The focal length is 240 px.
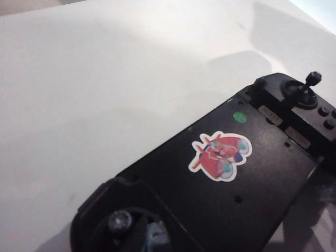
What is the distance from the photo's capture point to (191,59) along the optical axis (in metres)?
0.248

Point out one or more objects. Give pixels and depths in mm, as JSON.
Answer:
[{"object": "controller", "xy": [232, 175], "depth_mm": 149}, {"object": "red sticker", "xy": [221, 155], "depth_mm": 155}]

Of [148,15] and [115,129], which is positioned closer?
[115,129]

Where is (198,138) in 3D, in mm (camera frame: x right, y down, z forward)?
(20, 8, 159)

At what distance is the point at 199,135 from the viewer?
0.161m

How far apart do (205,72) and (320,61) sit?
0.180 m

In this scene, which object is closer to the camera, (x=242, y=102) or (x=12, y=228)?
(x=12, y=228)

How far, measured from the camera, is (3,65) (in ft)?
0.605

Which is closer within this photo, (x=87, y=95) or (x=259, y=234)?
(x=259, y=234)

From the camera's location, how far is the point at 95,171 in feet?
0.519

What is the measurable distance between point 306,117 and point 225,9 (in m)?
0.210

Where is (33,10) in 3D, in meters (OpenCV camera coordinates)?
(-0.123, -0.106, 0.225)

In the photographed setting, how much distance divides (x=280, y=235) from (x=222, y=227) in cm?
6.6

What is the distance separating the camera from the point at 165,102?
207 millimetres

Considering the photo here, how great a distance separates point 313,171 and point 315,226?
45 mm

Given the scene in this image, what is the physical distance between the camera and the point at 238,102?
0.621 ft

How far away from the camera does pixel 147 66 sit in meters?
0.225

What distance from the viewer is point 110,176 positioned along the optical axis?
0.159 meters
